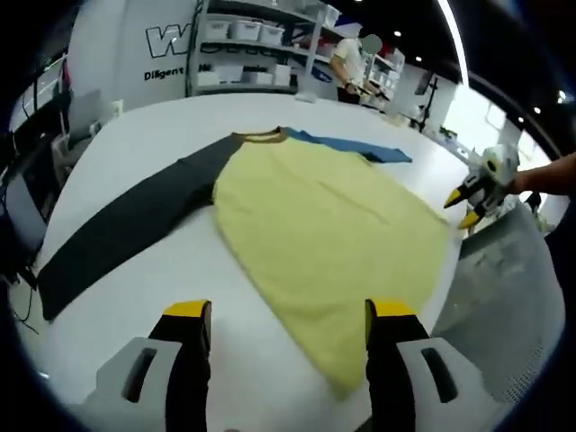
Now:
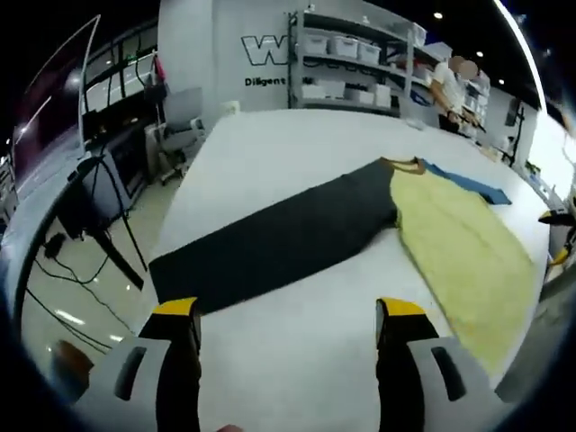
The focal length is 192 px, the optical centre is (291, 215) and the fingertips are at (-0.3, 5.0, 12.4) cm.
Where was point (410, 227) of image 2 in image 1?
[227, 199]
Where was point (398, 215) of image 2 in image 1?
[213, 190]
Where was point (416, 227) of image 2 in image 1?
[238, 198]
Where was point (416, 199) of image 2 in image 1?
[256, 167]
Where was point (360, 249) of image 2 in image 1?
[165, 234]
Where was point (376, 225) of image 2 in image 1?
[184, 206]
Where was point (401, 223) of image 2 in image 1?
[215, 197]
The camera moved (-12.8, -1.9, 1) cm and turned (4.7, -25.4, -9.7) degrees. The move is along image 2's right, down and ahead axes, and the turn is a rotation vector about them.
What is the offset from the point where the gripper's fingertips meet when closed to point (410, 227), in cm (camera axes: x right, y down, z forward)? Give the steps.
In image 1: (227, 199)
Lens distortion: too large to triangulate
Depth ≈ 22.1 cm
Right of the camera ≈ 16.0 cm
Down from the camera ≈ 1.6 cm
Offset = (right, down, depth) − fingertips = (16.0, 1.6, 22.1) − (-0.3, 5.0, 12.4) = (16.3, -3.4, 9.7) cm
Between the fingers? no
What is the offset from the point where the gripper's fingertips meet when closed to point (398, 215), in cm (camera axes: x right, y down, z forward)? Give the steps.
In image 1: (213, 190)
Lens distortion: too large to triangulate
Depth ≈ 22.9 cm
Right of the camera ≈ 14.3 cm
Down from the camera ≈ 0.0 cm
Offset = (right, down, depth) − fingertips = (14.3, 0.0, 22.9) − (-0.3, 5.0, 12.4) = (14.6, -5.0, 10.5) cm
Between the fingers? no
